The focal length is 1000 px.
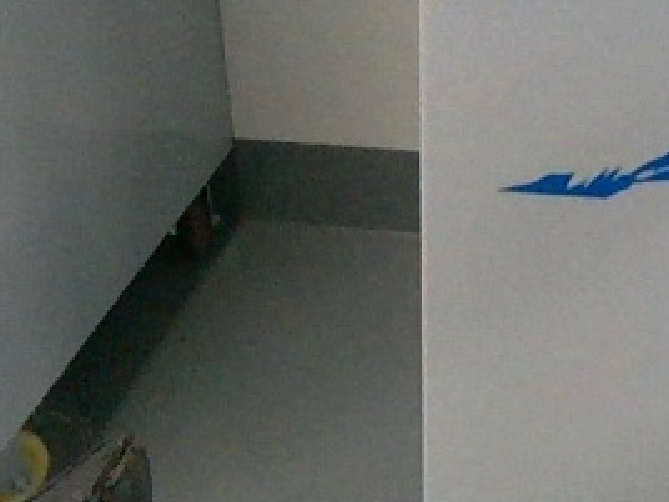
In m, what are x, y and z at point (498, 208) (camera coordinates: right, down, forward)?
(0.067, -0.017, 0.404)

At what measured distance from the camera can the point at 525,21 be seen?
366 mm

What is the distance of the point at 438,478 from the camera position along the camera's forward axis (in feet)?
1.617

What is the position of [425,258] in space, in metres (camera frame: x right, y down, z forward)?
(0.039, 0.003, 0.423)

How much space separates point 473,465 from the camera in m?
0.483

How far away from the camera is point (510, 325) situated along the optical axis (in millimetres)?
432

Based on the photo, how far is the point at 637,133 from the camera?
366 millimetres

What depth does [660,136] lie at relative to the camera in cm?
36.4

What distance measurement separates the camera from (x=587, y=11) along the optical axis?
358mm

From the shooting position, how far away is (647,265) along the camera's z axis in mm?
400

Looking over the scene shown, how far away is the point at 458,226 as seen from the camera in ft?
1.364
